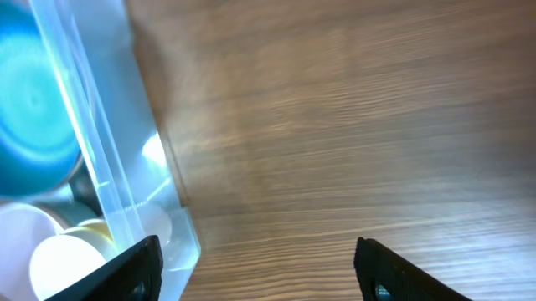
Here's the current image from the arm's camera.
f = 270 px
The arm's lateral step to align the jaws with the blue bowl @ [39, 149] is 27.4cm to the left.
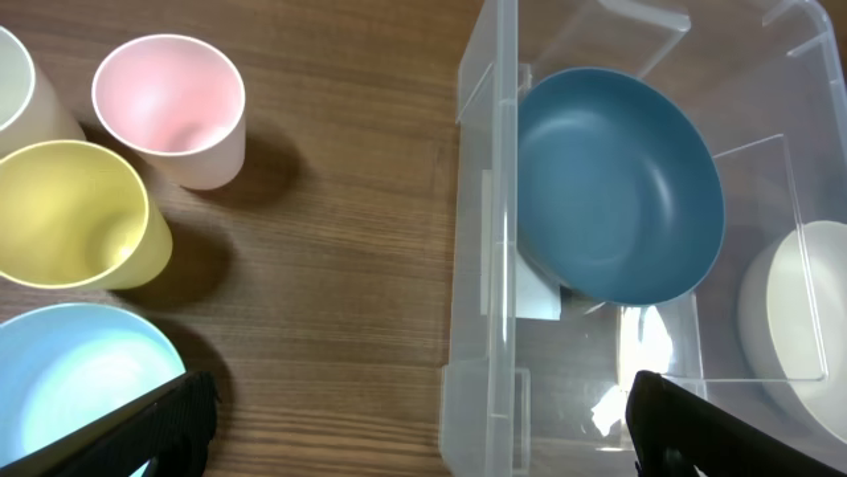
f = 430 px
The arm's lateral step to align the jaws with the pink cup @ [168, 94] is 16.7cm to the left.
